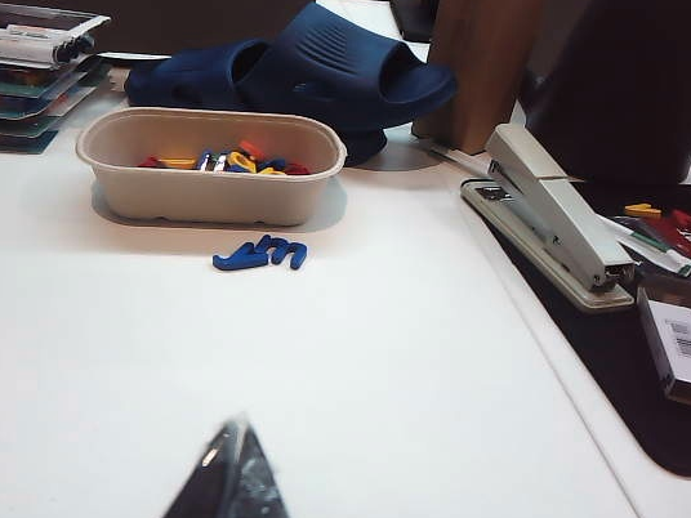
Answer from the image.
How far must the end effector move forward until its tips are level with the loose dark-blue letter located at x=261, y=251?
About 25.4 cm along the axis.
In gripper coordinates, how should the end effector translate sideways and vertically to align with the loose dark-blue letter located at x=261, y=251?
Move 1.7 cm left and 14.2 cm down.
